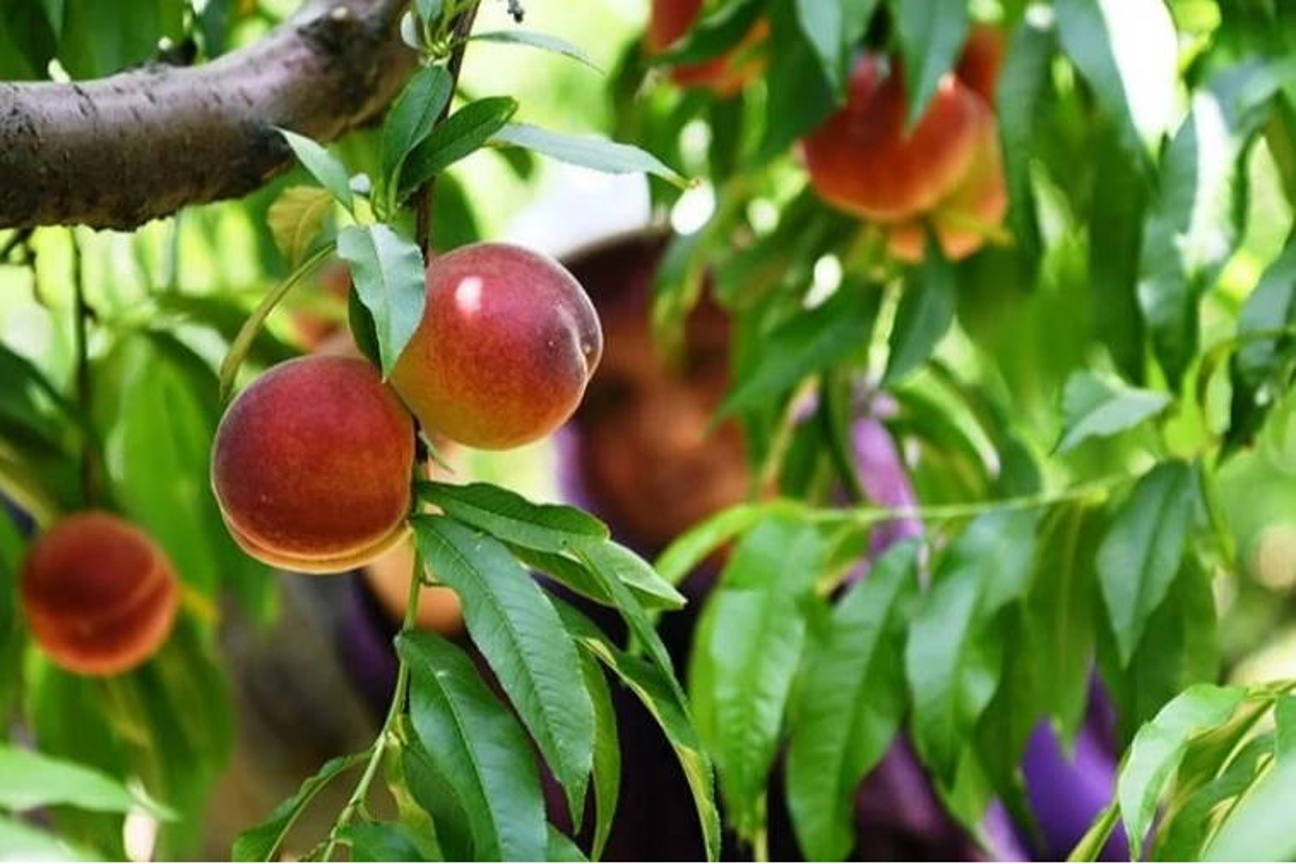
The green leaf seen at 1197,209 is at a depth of 108cm.
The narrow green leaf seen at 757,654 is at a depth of 112cm.
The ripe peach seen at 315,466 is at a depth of 87cm.
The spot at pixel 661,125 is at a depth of 141cm.
